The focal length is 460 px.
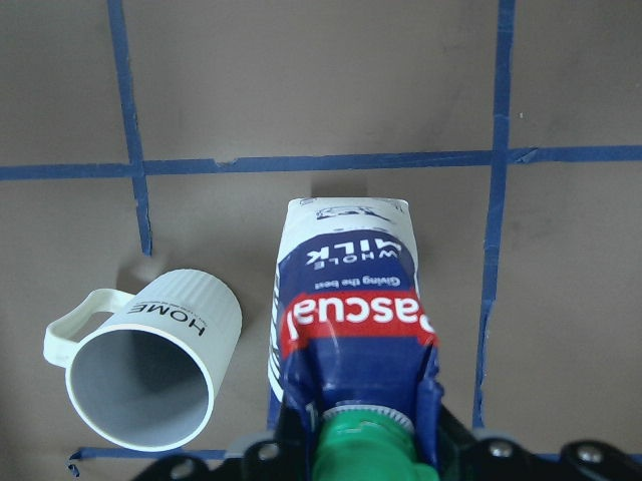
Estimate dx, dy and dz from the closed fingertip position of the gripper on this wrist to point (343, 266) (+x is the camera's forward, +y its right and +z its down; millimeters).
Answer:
(2, -5, -50)

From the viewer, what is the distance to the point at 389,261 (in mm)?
162

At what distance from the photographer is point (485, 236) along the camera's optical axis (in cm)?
31.9

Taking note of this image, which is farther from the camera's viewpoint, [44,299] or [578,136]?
[44,299]

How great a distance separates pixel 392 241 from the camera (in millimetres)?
184

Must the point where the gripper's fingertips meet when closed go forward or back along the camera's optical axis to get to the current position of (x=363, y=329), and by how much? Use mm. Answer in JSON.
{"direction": "back", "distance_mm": 23}

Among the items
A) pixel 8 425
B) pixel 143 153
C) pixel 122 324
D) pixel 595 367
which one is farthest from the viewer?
pixel 8 425

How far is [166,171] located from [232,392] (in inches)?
7.02

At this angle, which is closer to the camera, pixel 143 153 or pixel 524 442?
pixel 143 153

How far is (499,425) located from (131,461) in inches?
11.96

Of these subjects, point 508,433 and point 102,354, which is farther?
point 508,433

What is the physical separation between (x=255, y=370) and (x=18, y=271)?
0.192 meters

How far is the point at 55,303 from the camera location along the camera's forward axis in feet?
1.153

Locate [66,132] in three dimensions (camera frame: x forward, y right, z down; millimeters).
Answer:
(314, -177, -71)

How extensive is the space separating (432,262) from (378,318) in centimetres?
19.6

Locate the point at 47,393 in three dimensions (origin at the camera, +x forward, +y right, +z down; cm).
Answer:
(37.5, -22.7, 12.7)

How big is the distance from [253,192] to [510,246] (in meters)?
0.181

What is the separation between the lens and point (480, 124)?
0.978ft

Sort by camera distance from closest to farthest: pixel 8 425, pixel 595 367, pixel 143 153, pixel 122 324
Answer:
pixel 122 324 → pixel 143 153 → pixel 595 367 → pixel 8 425

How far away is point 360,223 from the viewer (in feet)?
0.655

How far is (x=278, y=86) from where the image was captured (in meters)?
0.298

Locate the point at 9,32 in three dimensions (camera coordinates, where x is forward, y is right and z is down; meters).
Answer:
(0.297, -0.206, -0.133)

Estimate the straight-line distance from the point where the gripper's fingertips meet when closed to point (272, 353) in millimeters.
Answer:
56

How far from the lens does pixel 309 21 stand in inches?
11.28

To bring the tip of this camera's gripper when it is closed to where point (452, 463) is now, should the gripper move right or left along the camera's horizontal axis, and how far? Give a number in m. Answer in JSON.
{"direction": "right", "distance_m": 0.019}

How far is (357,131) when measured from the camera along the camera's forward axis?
30.4 cm

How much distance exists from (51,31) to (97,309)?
185mm
